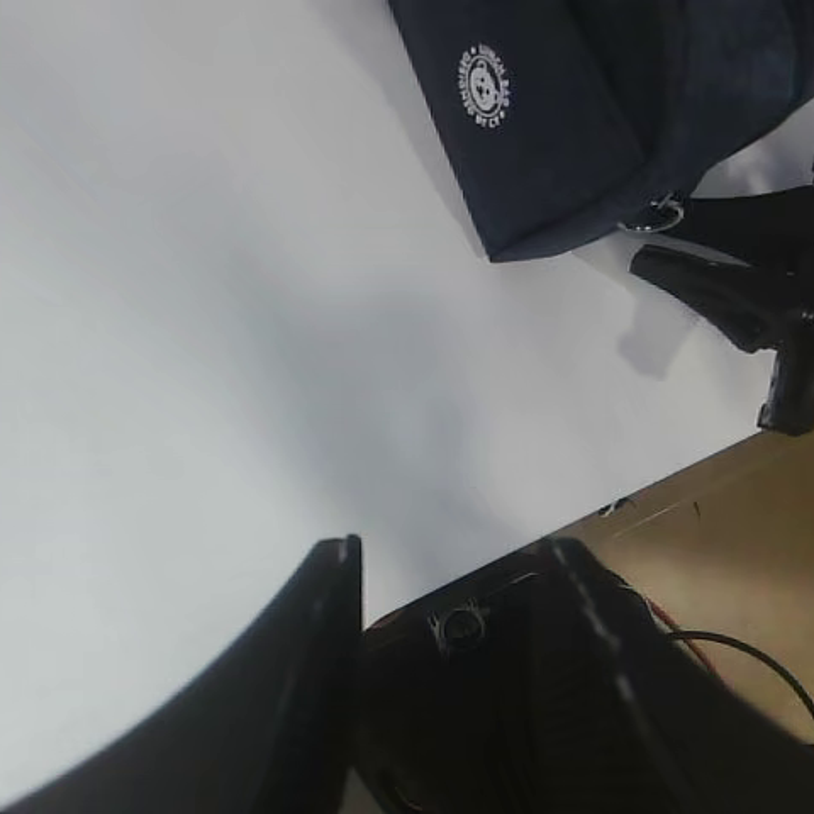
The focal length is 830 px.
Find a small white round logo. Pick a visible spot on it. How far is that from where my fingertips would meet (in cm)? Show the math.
Where the fingertips would meet: pixel (451, 598), depth ≈ 12.0 cm
Small white round logo: pixel (482, 75), depth ≈ 37.6 cm
Forward = object depth − fingertip depth = 37.6 − 12.0 = 25.6 cm
Right of the fingertips ≈ 1.9 cm
Down from the fingertips ≈ -16.8 cm
Straight-line distance = √(forward² + right² + down²) = √(25.6² + 1.9² + (-16.8)²) = 30.7 cm
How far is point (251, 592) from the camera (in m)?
0.390
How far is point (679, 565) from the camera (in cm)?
128.9
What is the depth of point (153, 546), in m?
0.382
